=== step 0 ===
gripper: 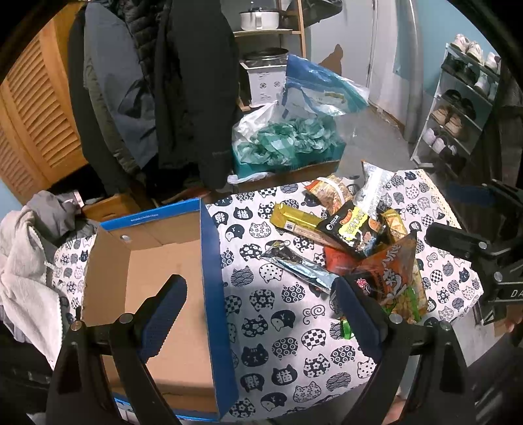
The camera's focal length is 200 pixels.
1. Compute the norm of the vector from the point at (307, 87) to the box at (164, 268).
About 20.8 inches
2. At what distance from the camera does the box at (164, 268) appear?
About 13.9 inches
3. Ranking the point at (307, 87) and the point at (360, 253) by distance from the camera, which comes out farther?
The point at (307, 87)
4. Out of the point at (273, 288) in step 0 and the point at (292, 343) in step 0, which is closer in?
The point at (292, 343) in step 0
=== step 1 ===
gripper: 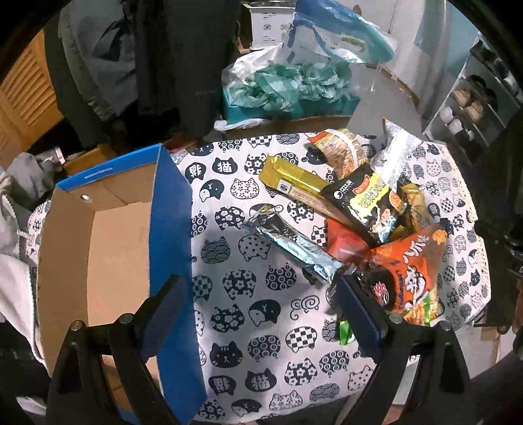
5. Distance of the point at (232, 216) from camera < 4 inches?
No
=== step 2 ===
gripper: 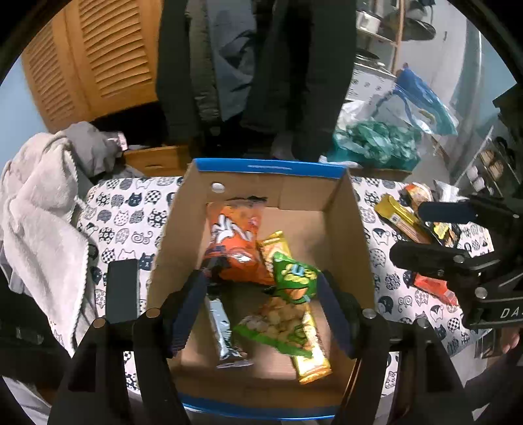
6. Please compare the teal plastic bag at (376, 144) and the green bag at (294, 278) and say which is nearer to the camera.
The green bag
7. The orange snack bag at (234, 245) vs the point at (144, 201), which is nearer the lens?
The orange snack bag at (234, 245)
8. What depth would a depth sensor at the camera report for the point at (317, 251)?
About 12.2 inches
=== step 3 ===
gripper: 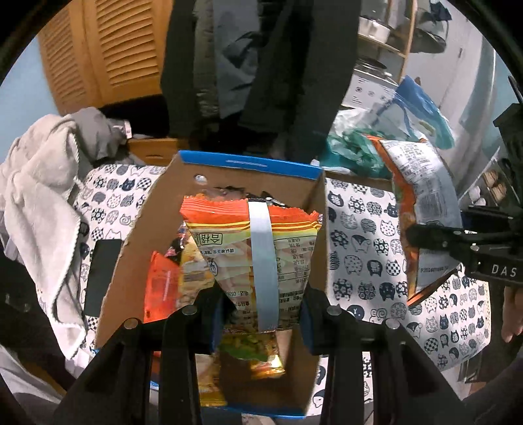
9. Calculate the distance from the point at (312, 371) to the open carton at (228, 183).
About 11.5 inches
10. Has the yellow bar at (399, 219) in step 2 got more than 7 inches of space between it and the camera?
Yes
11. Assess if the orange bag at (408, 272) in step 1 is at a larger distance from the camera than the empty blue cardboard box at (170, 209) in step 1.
No
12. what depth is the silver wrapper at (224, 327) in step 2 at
About 9.1 inches
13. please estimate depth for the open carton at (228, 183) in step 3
About 12.9 inches
